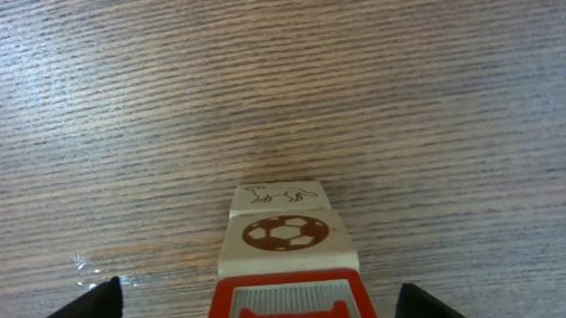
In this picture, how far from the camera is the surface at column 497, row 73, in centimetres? 12.9 cm
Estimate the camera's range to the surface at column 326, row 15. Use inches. 4.8 in
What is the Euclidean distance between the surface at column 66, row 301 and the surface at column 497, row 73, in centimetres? 18.9 cm
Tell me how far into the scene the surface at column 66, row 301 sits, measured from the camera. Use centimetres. 14.7 cm
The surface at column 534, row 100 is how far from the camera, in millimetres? 131 mm
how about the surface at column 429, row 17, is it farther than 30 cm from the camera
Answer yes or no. No
